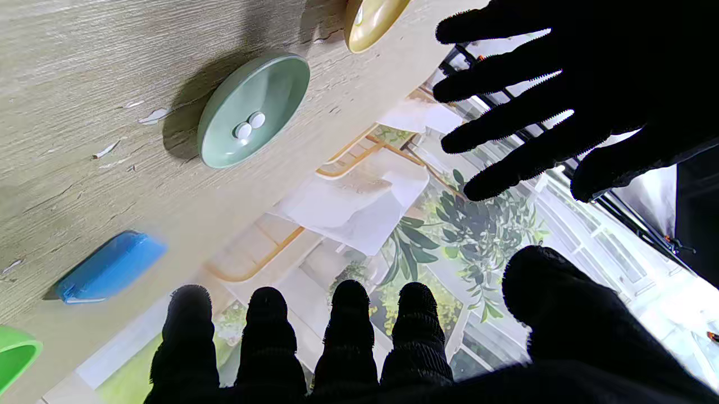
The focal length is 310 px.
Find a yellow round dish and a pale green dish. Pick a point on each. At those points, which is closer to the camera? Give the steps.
Yellow round dish: pixel (373, 26), depth ≈ 26.6 cm
Pale green dish: pixel (263, 87), depth ≈ 22.2 cm
Comparison: 22.2 < 26.6
Closer to the camera: pale green dish
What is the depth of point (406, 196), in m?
0.697
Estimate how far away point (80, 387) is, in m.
0.409
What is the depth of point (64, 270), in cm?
20.9
